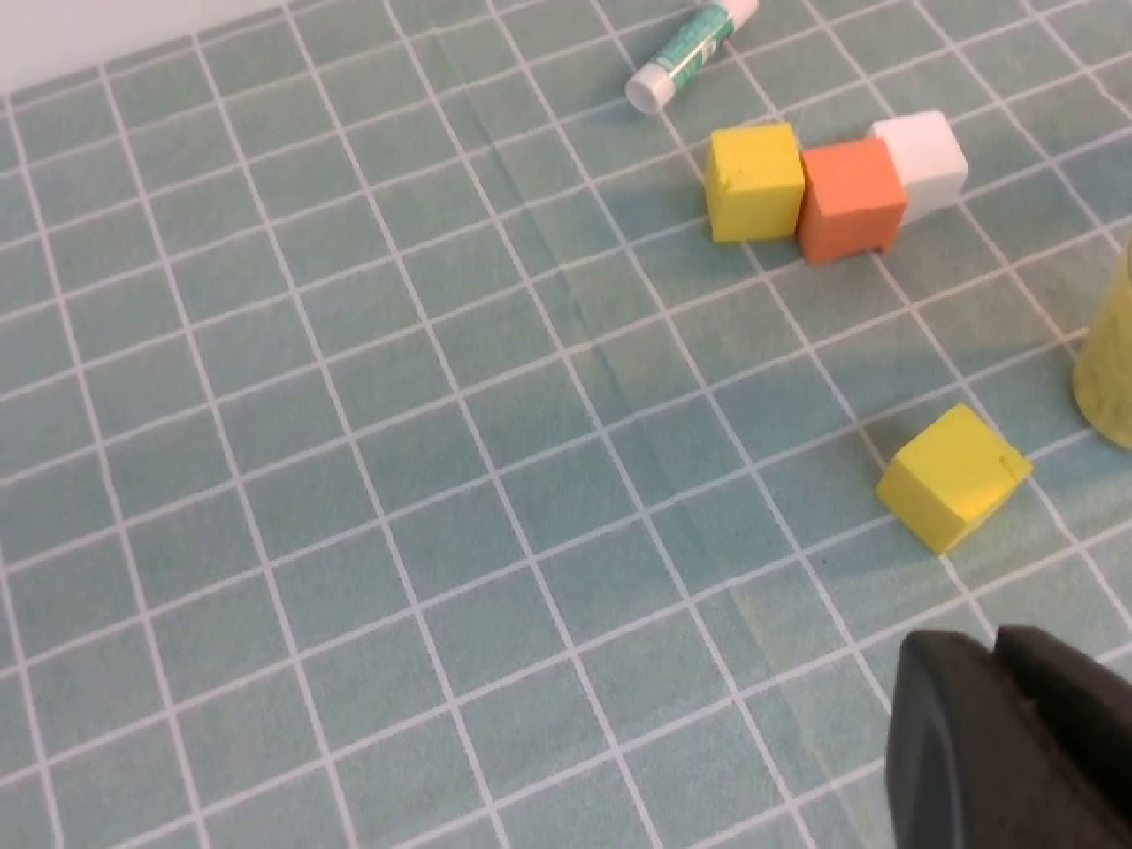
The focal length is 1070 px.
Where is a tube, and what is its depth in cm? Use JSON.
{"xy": [688, 55], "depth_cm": 49.8}
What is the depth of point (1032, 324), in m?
0.448
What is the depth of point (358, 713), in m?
0.386
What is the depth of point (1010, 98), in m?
0.505
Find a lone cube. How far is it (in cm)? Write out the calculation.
Position in the image: (950, 478)
Edge pixels: (904, 523), (995, 432)
Size in the image = sqrt((995 - 904)**2 + (523 - 432)**2) = 129 px
Real size ~ 4.7 cm
Depth = focal length * real size / size in the image = 1070 * 4.7 / 129 = 39.0 cm
